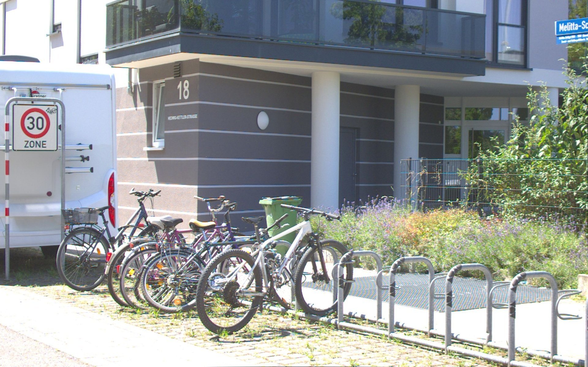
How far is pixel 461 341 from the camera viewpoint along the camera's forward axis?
331 inches

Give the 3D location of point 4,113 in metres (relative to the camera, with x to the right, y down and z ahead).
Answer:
(-3.65, -0.84, 13.34)

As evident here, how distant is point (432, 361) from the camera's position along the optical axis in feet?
24.8

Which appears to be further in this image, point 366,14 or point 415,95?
point 366,14

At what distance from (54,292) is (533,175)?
662 cm

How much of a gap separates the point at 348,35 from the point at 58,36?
332 inches

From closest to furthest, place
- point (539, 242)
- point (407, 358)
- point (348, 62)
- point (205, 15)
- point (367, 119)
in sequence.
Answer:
point (407, 358)
point (539, 242)
point (205, 15)
point (348, 62)
point (367, 119)

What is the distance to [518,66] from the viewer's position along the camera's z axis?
2292 centimetres

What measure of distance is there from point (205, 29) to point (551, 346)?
11.6 metres

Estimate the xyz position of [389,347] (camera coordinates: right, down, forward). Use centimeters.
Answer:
(75, 128, 807)

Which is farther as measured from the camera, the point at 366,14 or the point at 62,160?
the point at 366,14

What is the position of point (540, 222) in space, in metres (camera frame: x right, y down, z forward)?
(3.12, 0.53, 13.19)

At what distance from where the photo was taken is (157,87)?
20872 millimetres

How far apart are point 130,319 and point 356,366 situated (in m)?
3.11

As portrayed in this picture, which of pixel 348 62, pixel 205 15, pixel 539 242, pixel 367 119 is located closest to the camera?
pixel 539 242

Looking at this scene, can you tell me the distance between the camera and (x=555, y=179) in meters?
14.1

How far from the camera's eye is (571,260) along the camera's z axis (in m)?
11.7

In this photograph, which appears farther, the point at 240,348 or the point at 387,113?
the point at 387,113

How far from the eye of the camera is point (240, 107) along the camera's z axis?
19.8 meters

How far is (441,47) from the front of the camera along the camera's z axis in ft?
68.1

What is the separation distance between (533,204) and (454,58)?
22.8 feet

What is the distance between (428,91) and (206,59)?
21.8 ft

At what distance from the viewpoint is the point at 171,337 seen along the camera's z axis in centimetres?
872
